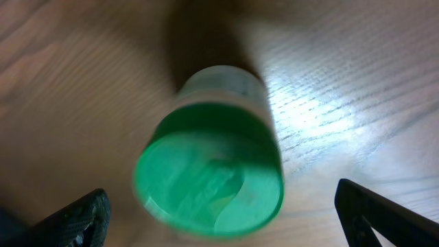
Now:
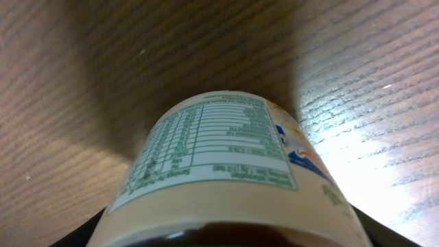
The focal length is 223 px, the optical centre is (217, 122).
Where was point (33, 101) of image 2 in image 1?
[146, 82]
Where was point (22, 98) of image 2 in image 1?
[140, 81]
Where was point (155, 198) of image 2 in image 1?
moved
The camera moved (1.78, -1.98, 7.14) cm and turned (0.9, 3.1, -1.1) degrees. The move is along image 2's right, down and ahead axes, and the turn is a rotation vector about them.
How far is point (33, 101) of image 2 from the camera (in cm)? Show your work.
In image 1: (146, 82)
Lens distortion: small
With the camera's turn undone = (146, 82) rotated by (-0.9, -3.1, 1.1) degrees = (133, 83)
Disparity in x = 133 - 33 = 100 px
Pixels from centre = 133 - 217 = -84 px
Depth = (focal length × move right - pixels from centre × move ahead) / disparity = (223 × 1.78 - (-84) × 7.14) / 100 = (396.94 - (-599.76)) / 100 = 996.7 / 100 = 10.0 cm
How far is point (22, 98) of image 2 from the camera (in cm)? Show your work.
In image 1: (140, 81)
Lens distortion: small
With the camera's turn undone = (140, 81) rotated by (-0.9, -3.1, 1.1) degrees = (127, 82)
Disparity in x = 127 - 22 = 105 px
Pixels from centre = 127 - 217 = -90 px
Depth = (focal length × move right - pixels from centre × move ahead) / disparity = (223 × 1.78 - (-90) × 7.14) / 105 = (396.94 - (-642.6)) / 105 = 1039.54 / 105 = 9.9 cm
